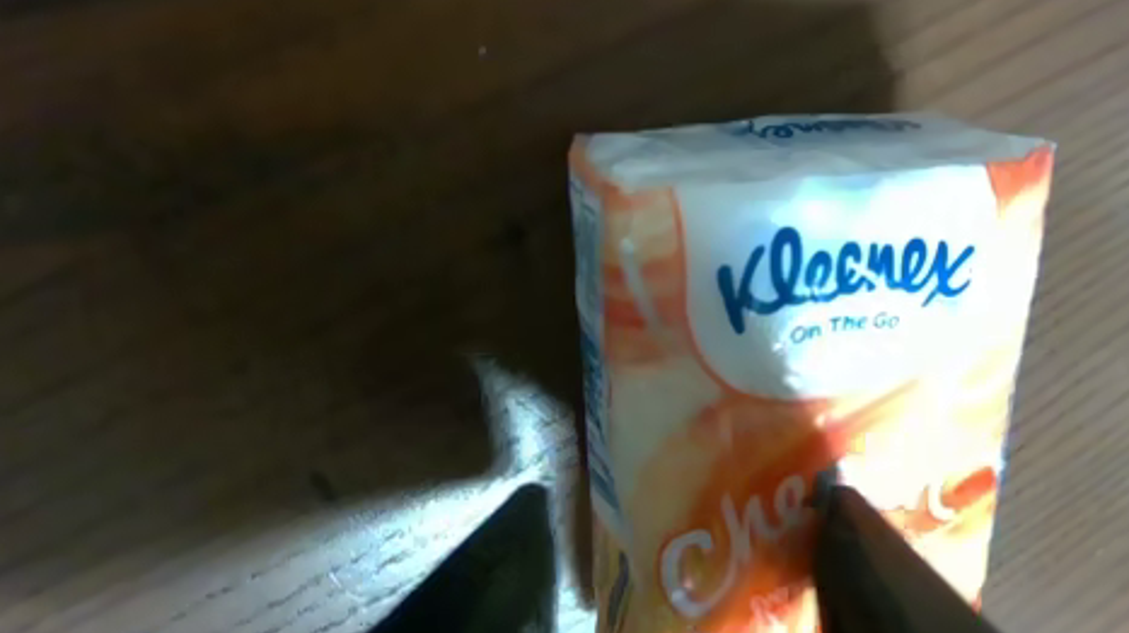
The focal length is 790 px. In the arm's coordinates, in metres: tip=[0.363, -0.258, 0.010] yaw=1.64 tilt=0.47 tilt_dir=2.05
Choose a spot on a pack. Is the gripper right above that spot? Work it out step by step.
Pack: pixel (808, 395)
Where the gripper would land: (670, 527)
Gap right in the picture ≈ 0.009 m
Gap up in the picture ≈ 0.021 m
Picture right, in the arm's axes = (cos(yaw), sin(yaw)) = (cos(1.64), sin(1.64)) = (-0.069, 0.998)
Picture up, in the arm's axes = (-sin(yaw), cos(yaw)) = (-0.998, -0.069)
Move = gap right × picture right + gap up × picture up = 0.009 × (-0.069, 0.998) + 0.021 × (-0.998, -0.069) = (-0.022, 0.008) m
New position = tip + move = (0.363, -0.258) + (-0.022, 0.008) = (0.341, -0.250) m
Distance to move = √((-0.022)² + 0.008²) = 0.023 m
Lined up (within 0.02 m)? 0.023 ≥ 0.02, so no
